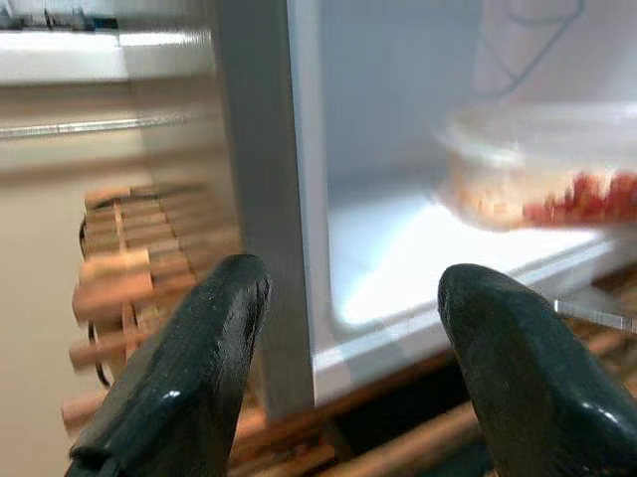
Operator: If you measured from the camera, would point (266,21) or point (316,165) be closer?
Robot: point (266,21)
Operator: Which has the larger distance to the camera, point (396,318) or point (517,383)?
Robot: point (396,318)
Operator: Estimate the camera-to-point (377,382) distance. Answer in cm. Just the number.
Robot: 18.3
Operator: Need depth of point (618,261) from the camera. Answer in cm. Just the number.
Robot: 25.1
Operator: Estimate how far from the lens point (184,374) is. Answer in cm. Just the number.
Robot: 5.8
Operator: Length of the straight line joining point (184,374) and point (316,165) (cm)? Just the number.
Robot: 8.3
